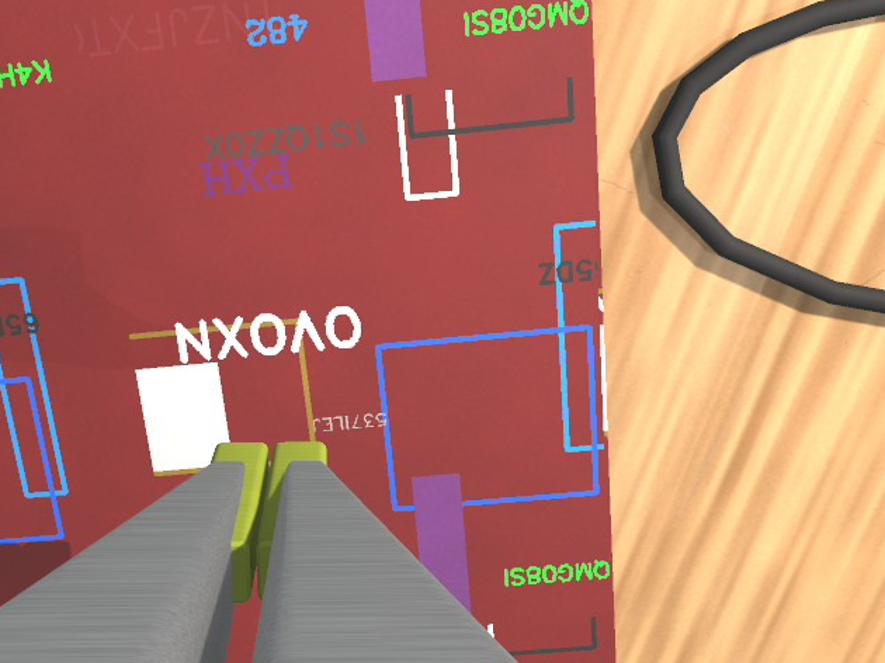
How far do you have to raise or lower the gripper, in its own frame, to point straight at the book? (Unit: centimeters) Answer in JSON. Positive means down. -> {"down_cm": -2}
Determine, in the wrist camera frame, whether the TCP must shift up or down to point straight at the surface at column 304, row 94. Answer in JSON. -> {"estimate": "up"}
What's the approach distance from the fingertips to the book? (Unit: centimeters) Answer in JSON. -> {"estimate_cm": 4}
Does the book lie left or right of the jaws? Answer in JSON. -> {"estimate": "left"}
